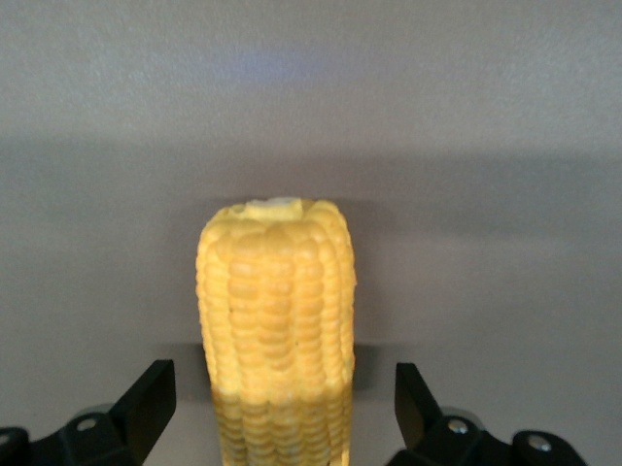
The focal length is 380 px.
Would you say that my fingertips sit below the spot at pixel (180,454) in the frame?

no

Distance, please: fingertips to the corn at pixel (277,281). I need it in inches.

3.2

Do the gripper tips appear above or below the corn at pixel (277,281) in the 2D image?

below

